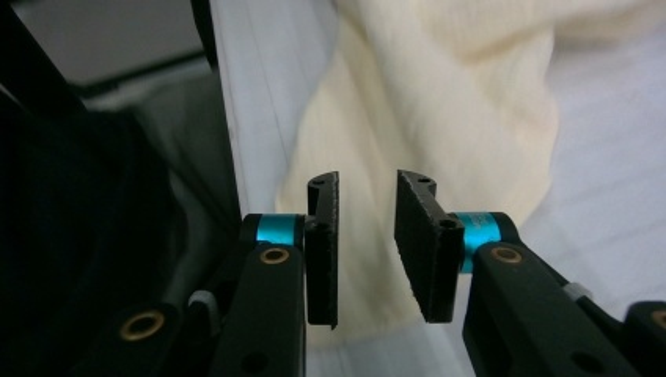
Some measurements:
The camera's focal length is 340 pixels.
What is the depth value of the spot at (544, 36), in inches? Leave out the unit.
7.1
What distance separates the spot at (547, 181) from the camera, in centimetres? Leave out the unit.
14.3
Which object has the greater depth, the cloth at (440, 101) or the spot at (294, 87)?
spot at (294, 87)
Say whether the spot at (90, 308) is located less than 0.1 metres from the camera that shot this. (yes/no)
No
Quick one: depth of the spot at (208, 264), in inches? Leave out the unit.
10.0
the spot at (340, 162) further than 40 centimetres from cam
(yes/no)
No
